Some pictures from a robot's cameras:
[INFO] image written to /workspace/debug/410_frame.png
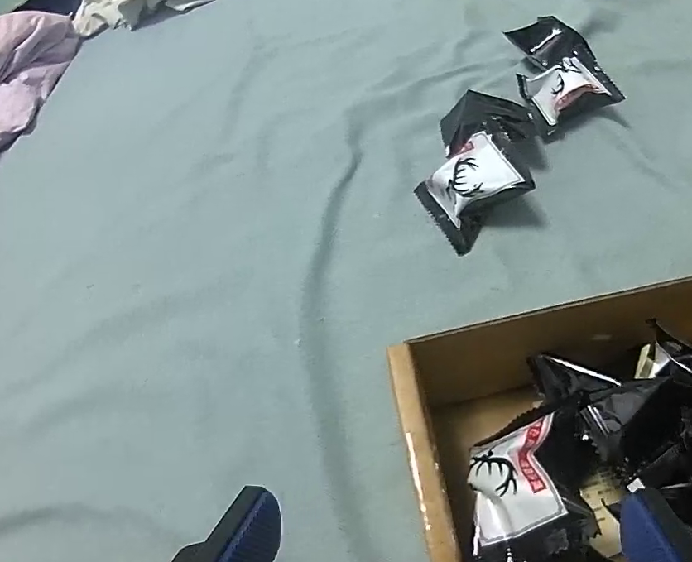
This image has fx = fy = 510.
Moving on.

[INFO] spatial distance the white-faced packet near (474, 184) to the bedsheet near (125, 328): 24.1 cm.
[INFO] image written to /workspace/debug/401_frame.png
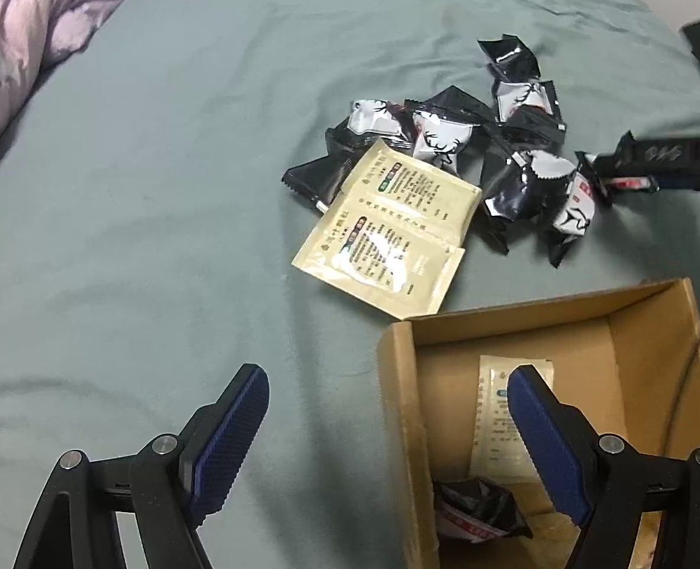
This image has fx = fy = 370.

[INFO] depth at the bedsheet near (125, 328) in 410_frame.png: 32.4 cm.
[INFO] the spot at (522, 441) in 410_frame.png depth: 16.6 cm.
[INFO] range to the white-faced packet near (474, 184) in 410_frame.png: 28.0 cm.
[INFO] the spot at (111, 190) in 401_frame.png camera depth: 27.1 cm.
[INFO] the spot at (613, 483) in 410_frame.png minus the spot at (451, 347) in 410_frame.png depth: -3.7 cm.
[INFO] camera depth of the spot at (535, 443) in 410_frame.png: 16.4 cm.
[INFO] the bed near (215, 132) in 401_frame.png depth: 28.6 cm.
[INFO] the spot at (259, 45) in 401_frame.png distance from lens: 33.6 cm.
